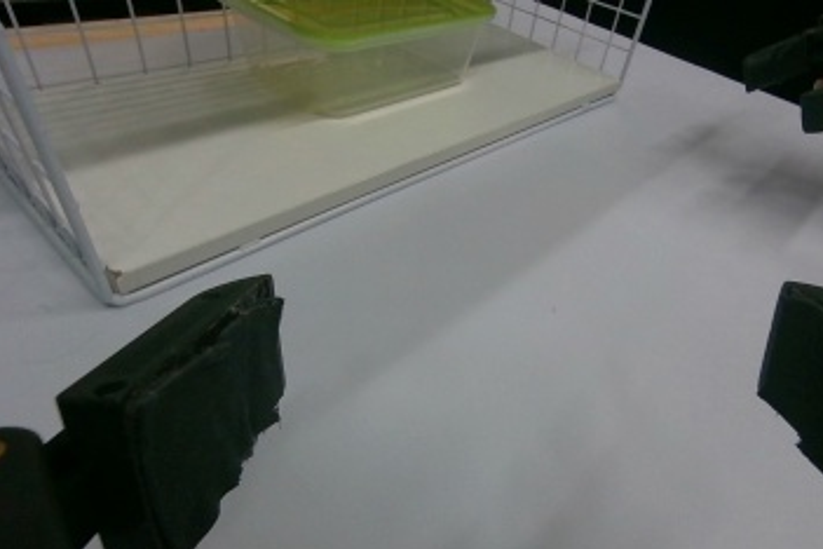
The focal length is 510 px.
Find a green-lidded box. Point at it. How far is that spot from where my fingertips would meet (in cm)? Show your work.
Where the fingertips would meet: at (517, 315), depth ≈ 11.4 cm
Green-lidded box: at (355, 55), depth ≈ 27.6 cm
Ahead = object depth − fingertip depth = 27.6 − 11.4 = 16.2 cm
Right of the fingertips ≈ -7.4 cm
Down from the fingertips ≈ -13.1 cm
Total distance = √(ahead² + right² + down²) = √(16.2² + (-7.4)² + (-13.1)²) = 22.1 cm
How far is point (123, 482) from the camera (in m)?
0.057
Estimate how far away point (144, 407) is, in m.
0.056
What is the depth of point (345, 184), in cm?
24.9
